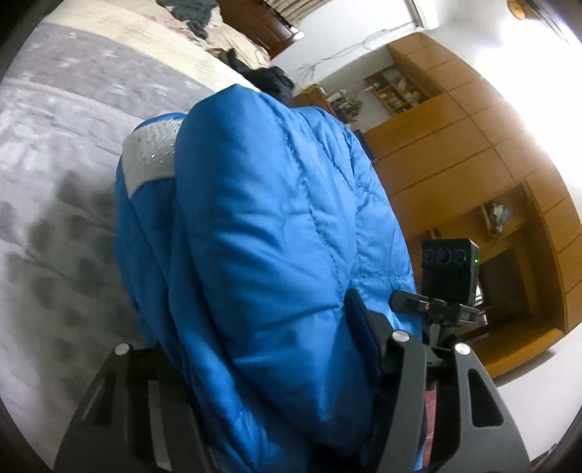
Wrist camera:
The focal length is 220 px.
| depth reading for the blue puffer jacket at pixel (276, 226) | 7.0 cm. |
